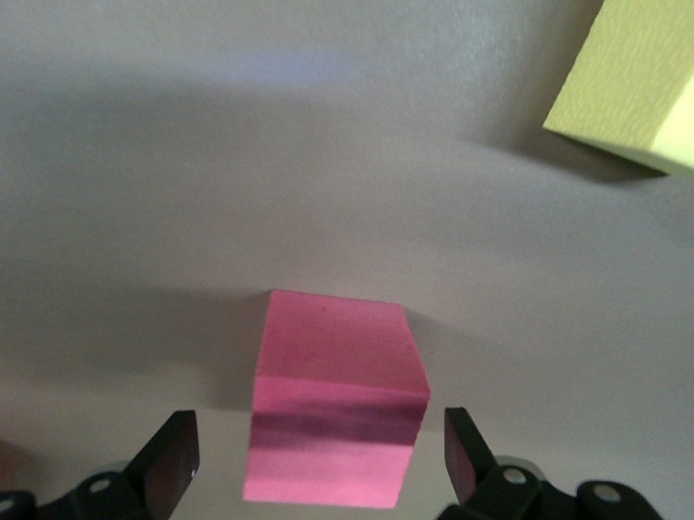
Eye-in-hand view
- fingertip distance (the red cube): 0.031 m
